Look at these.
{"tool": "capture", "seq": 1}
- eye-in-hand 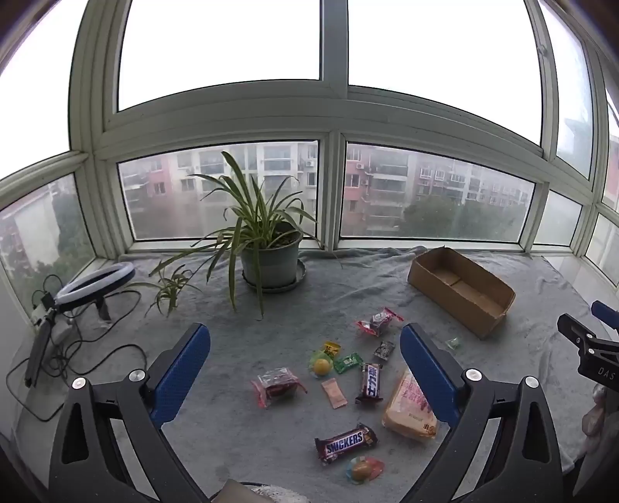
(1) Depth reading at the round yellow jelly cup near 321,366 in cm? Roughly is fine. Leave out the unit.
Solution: 34
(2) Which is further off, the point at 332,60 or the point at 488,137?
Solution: point at 488,137
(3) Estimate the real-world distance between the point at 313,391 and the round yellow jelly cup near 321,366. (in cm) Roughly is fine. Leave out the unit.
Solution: 4
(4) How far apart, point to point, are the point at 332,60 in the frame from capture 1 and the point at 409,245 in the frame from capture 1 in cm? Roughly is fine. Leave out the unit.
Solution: 56
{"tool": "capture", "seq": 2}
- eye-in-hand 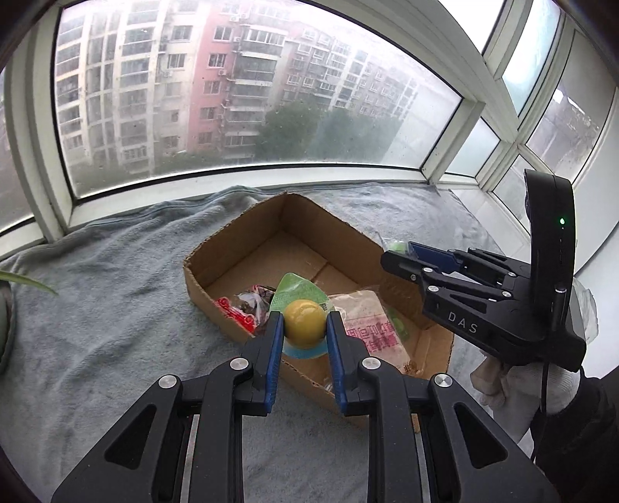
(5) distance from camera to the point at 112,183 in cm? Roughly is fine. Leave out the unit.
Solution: 24
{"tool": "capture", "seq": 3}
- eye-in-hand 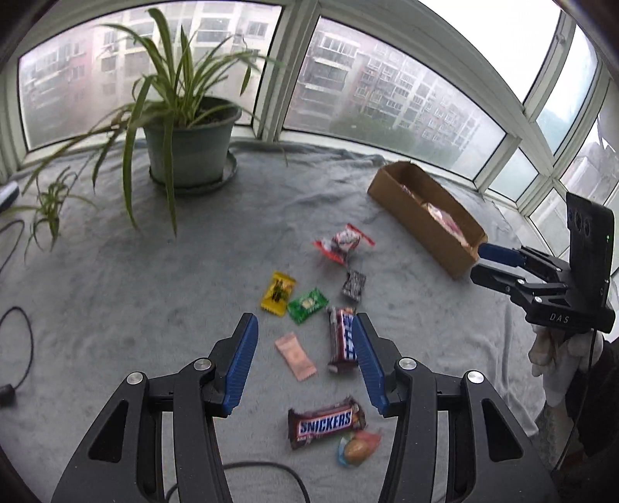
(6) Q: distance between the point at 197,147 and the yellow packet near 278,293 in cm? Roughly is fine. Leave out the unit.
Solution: 21
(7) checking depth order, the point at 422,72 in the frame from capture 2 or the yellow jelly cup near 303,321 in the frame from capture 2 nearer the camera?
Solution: yellow jelly cup near 303,321 in the frame from capture 2
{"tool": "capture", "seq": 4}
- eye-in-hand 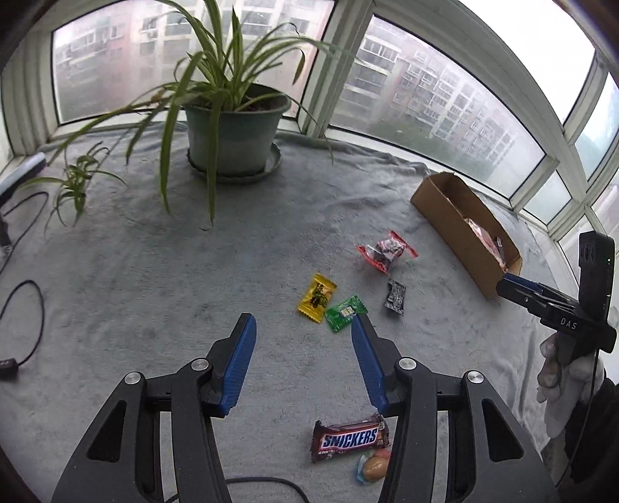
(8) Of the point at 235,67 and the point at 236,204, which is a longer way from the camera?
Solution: point at 236,204
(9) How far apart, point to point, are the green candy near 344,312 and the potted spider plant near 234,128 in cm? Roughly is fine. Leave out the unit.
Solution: 24
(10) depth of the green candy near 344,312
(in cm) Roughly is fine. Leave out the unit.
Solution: 24
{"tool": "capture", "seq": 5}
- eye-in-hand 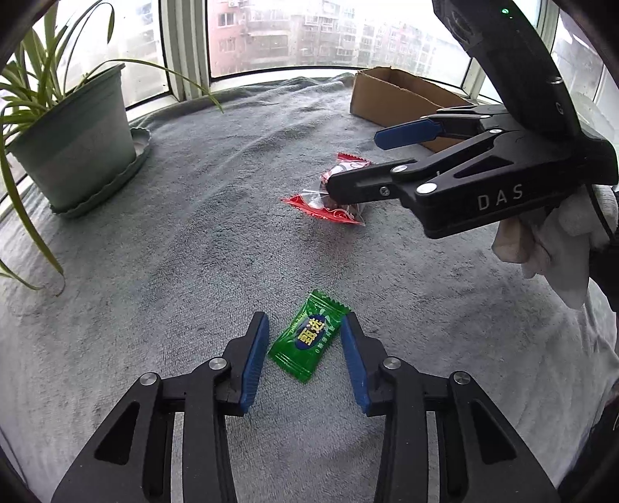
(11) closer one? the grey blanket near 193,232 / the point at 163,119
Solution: grey blanket near 193,232
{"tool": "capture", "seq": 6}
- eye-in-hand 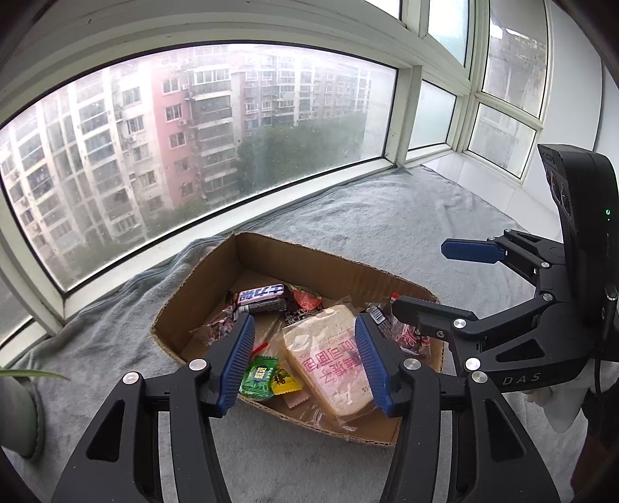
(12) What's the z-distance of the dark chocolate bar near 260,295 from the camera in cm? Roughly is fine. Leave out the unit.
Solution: 26
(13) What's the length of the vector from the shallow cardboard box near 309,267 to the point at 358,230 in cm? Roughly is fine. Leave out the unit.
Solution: 16
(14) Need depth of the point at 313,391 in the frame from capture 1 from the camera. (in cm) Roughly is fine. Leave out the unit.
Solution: 31
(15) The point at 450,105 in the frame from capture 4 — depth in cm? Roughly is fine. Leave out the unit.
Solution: 41
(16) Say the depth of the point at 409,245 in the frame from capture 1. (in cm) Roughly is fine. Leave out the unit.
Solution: 68
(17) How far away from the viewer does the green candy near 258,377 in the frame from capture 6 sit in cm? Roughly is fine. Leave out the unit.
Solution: 19
